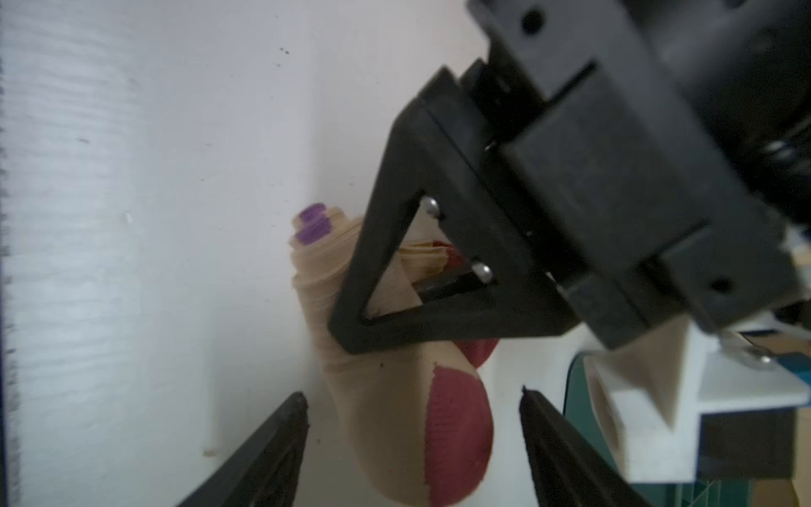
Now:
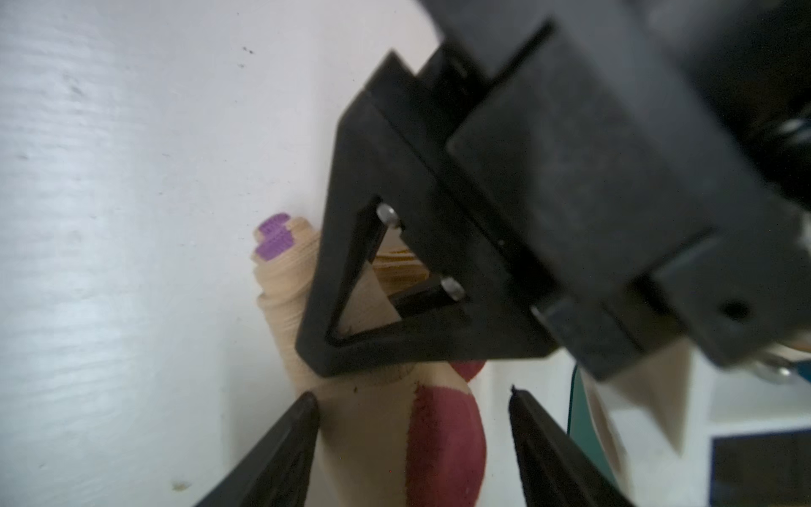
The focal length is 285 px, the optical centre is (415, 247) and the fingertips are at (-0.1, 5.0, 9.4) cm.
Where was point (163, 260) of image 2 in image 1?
[200, 242]
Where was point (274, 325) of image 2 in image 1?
[307, 305]
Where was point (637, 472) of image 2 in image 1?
[633, 445]
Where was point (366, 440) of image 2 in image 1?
[387, 413]
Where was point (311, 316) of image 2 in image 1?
[345, 297]
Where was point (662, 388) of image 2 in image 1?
[660, 367]
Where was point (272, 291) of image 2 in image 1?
[308, 274]
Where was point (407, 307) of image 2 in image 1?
[428, 294]
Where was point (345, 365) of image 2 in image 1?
[374, 342]
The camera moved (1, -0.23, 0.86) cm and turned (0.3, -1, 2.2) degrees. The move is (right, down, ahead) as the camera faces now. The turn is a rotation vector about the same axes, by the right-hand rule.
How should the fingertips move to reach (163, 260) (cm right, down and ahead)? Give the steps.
Same point in image 1: (200, 242)
Lens distortion: small
Without the rotation = (200, 242) rotated by (-0.3, 1, -2.2) degrees = (208, 252)
Shift in x = 208 − 163 = 45 px
Pixels from centre = 208 − 415 = -207 px
Depth = (focal length × move right − pixels from centre × move ahead) / shift = (285 × 1 − (-207) × 0.86) / 45 = (285 − (-178.02)) / 45 = 463.02 / 45 = 10.3 cm
Right of the camera = (x − centre x) × depth / focal length = (163 − 415) × 10.3 / 285 = -9.1 cm
Down from the camera = (y − centre y) × depth / focal length = (260 − 247) × 10.3 / 285 = 0.5 cm
From the fingertips = (right, down, depth) − fingertips = (-9.1, 0.5, 10.3) − (-0.1, 5.0, 9.4) = (-9.0, -4.5, 0.9) cm
Would closing now pinch that exact spot? no
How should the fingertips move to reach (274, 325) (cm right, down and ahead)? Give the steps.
Same point in image 1: (307, 305)
Lens distortion: small
Without the rotation = (307, 305) rotated by (-0.3, 1, -2.2) degrees = (315, 310)
Shift in x = 315 − 274 = 41 px
Pixels from centre = 315 − 415 = -100 px
Depth = (focal length × move right − pixels from centre × move ahead) / shift = (285 × 1 − (-100) × 0.86) / 41 = (285 − (-86)) / 41 = 371 / 41 = 9.0 cm
Right of the camera ≈ -4.5 cm
Down from the camera ≈ 2.3 cm
From the fingertips = (right, down, depth) − fingertips = (-4.5, 2.3, 9.0) − (-0.1, 5.0, 9.4) = (-4.4, -2.7, -0.4) cm
Would closing now pinch that exact spot? no
